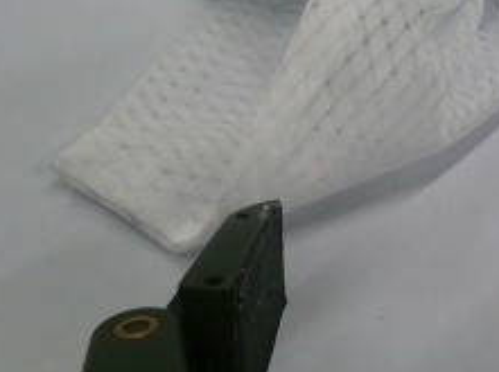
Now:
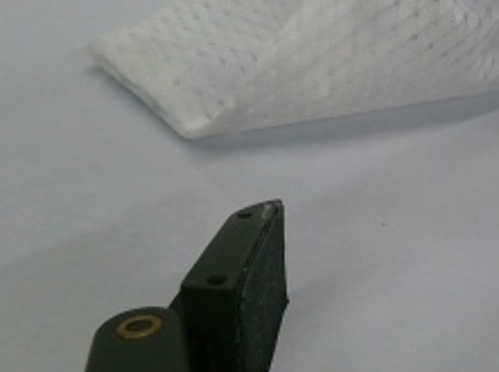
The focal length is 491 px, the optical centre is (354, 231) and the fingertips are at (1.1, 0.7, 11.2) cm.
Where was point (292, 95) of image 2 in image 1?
[279, 190]
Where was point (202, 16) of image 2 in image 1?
[160, 113]
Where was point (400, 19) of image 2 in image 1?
[379, 81]
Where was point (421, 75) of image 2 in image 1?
[415, 134]
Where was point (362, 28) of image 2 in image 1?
[341, 100]
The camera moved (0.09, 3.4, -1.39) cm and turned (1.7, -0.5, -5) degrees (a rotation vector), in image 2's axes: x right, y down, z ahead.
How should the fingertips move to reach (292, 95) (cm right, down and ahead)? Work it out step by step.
Match in image 1: (279, 190)
Lens distortion: small
Without the rotation = (279, 190) rotated by (-1.7, 0.5, 5) degrees = (287, 198)
Shift in y = 198 − 95 = 103 px
Pixels from centre = 198 − 231 = -33 px
Depth = (focal length × move down − pixels from centre × move ahead) ÷ shift = (491 × 3.4 − (-33) × (-1.39)) ÷ 103 = (1669.4 − 45.87) ÷ 103 = 1623.53 ÷ 103 = 15.8 cm
Right of the camera = (x − centre x) × depth ÷ focal length = (292 − 354) × 15.8 ÷ 491 = -2.0 cm
Down from the camera = (y − centre y) × depth ÷ focal length = (95 − 231) × 15.8 ÷ 491 = -4.4 cm
Offset = (right, down, depth) − fingertips = (-2.0, -4.4, 15.8) − (1.1, 0.7, 11.2) = (-3.1, -5.1, 4.6) cm
Between the fingers? no
